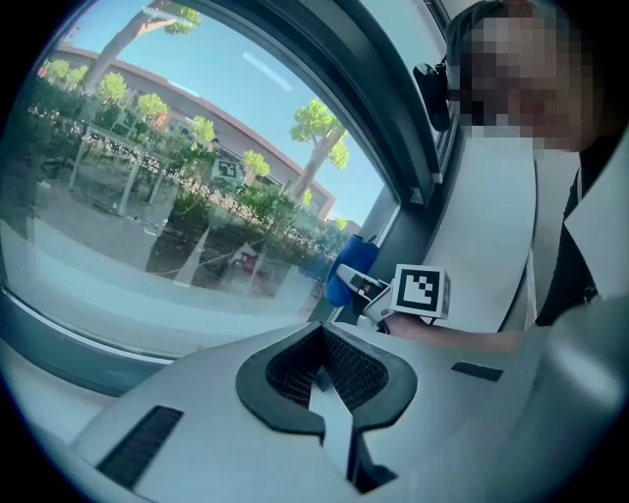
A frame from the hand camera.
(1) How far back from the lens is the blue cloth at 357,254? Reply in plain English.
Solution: About 0.278 m.
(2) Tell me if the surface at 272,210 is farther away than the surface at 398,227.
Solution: nope
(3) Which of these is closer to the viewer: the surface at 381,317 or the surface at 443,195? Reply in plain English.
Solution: The surface at 381,317 is closest.
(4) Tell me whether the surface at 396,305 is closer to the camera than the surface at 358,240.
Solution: yep
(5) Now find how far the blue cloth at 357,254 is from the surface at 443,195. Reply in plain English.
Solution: roughly 0.338 m
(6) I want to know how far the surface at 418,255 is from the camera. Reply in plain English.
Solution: 0.356 m.
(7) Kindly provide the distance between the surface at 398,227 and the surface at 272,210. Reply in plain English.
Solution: roughly 0.349 m
